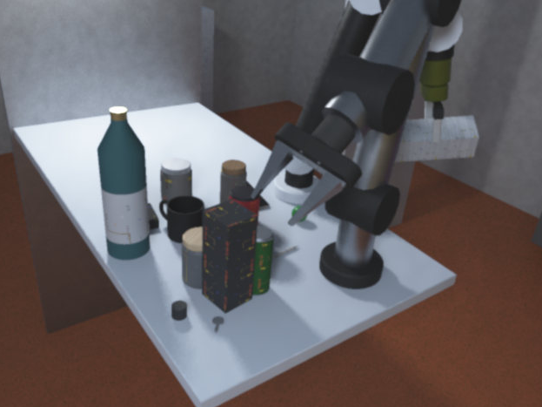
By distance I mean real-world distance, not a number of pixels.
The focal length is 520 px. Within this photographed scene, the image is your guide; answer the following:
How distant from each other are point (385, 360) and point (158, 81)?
135.1 cm

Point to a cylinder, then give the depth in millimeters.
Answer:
(179, 310), 944 millimeters

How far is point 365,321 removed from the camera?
99.1cm

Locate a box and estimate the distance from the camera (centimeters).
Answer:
(449, 145), 120.6 centimeters

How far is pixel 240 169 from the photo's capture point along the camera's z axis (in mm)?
1201

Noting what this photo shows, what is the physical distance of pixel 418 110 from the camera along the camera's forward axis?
2564mm

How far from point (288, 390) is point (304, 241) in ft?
2.93

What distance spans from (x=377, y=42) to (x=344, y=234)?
1.279 feet

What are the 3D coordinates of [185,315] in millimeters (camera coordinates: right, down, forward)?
(-155, 202, 959)

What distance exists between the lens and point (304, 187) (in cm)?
135.8

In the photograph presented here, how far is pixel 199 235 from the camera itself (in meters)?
1.01

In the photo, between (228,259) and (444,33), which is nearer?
(228,259)

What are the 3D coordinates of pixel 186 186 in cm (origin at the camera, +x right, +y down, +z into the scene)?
(-20.7, -4.3, 129.5)

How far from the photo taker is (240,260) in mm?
943

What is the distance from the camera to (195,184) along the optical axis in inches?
55.50

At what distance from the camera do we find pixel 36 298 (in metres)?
2.22

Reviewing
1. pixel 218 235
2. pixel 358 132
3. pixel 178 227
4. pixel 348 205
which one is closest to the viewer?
pixel 358 132

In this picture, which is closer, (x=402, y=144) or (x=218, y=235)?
(x=218, y=235)

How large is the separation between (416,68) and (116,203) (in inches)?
24.38

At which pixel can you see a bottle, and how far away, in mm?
[123,189], 1020 mm
